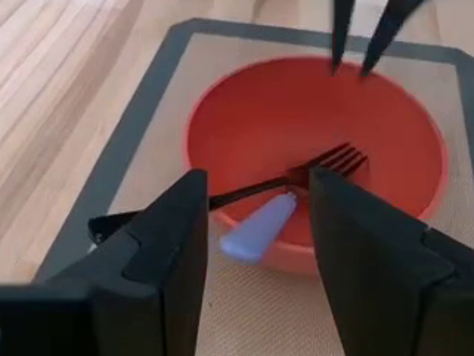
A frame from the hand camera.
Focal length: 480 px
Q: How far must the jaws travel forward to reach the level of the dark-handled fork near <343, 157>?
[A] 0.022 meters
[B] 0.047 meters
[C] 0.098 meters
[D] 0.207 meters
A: D
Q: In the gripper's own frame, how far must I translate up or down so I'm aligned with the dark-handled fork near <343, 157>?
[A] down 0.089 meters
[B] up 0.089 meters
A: A
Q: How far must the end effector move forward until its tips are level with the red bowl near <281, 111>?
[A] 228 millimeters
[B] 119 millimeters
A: A
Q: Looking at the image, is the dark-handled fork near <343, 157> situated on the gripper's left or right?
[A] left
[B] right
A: B
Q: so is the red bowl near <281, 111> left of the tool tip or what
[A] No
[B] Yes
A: A
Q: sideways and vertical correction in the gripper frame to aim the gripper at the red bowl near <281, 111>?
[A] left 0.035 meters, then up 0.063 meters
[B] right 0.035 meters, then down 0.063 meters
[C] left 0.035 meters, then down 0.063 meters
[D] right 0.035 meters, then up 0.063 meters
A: B
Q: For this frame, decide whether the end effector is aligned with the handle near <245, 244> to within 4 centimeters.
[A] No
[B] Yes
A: A
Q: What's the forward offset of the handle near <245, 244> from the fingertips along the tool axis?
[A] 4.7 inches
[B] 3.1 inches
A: B
